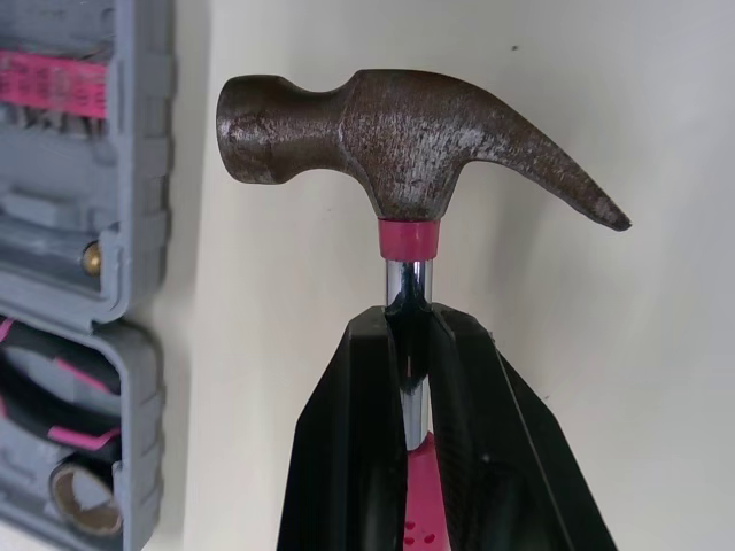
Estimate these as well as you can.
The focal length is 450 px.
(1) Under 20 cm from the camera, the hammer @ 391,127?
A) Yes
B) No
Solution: A)
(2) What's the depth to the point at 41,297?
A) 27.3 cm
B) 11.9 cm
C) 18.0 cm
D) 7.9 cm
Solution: C)
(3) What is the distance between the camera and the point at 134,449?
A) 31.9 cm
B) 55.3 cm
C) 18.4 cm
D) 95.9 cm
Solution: C)
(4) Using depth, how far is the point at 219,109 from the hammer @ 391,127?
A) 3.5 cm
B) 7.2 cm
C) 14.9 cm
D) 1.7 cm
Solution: A)
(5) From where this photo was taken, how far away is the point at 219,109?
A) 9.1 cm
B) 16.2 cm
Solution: A)
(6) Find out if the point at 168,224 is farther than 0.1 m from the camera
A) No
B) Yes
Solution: B)
